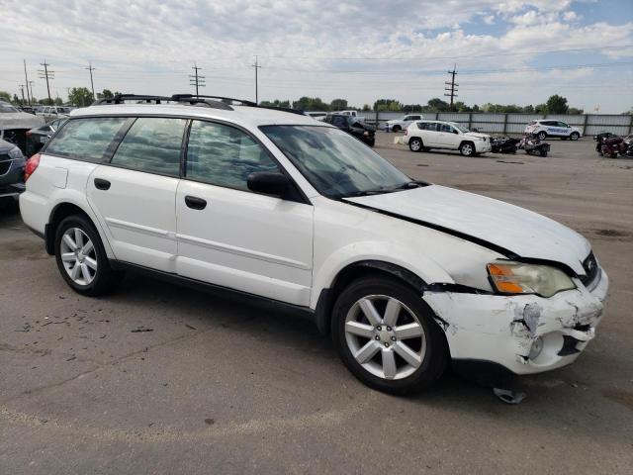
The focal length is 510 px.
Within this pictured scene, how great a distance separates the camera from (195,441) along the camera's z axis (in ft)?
8.62

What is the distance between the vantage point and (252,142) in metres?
3.68

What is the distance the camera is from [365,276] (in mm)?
3104

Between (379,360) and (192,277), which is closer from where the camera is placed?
(379,360)

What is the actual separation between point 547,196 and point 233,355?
10.1 m

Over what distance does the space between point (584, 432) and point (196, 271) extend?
271 centimetres

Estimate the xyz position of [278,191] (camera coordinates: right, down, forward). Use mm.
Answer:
(-246, -298, 3309)

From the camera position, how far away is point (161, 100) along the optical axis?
4656mm

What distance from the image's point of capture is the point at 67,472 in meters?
2.38

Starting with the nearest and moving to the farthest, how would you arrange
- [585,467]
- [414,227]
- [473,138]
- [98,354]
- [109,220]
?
[585,467] → [414,227] → [98,354] → [109,220] → [473,138]

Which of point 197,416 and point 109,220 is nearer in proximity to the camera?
point 197,416

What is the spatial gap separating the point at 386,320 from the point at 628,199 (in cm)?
1069

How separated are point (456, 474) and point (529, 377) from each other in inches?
48.9

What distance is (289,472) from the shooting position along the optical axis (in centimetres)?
242

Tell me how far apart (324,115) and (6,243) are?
92.7 ft

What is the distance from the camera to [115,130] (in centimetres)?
446

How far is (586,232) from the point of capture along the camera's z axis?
25.2 ft

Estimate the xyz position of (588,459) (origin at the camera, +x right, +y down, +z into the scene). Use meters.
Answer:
(1.35, 1.10, 2.54)

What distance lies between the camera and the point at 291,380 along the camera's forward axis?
326 cm

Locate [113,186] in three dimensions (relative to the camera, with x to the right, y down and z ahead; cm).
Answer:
(-167, -42, 421)

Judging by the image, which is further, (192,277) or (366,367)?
(192,277)

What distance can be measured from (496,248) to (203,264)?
6.79 feet

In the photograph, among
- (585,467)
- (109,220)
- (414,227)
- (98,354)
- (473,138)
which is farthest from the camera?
(473,138)
